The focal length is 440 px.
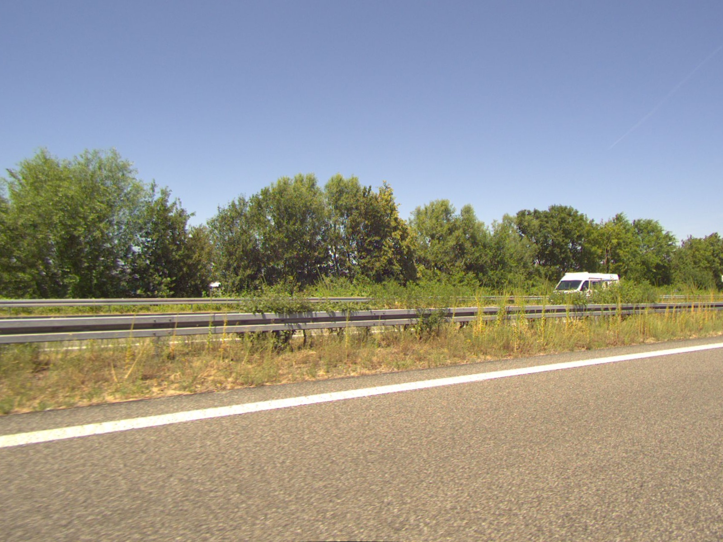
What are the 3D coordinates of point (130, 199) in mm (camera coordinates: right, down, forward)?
(-13125, -3918, 25012)

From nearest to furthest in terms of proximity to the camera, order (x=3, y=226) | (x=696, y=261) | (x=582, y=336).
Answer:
(x=582, y=336) < (x=3, y=226) < (x=696, y=261)

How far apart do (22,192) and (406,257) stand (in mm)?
27652

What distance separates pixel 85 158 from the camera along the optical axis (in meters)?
24.8

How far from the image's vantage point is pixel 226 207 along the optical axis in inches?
1222

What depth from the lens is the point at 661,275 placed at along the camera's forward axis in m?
62.0

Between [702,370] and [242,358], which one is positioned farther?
[702,370]

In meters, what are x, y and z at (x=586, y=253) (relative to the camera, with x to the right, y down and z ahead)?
(25.79, -1.95, 51.56)

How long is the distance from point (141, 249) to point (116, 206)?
8.83 ft

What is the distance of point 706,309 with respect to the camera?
15.1 meters

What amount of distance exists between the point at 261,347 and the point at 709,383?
676cm

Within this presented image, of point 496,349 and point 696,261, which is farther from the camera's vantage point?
point 696,261

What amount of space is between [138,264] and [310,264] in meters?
14.3

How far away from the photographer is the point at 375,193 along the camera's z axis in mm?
36336

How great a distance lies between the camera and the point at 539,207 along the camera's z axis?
50.6 meters

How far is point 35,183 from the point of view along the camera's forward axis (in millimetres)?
23225

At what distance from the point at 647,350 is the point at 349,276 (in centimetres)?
2735

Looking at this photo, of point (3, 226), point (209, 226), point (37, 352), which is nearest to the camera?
point (37, 352)

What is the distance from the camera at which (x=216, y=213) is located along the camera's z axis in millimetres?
29812

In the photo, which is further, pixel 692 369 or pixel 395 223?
pixel 395 223

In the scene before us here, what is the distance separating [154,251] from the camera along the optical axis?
86.0 ft

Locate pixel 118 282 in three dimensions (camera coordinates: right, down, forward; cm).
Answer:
(-1388, 61, 2504)

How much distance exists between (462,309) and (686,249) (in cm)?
7419
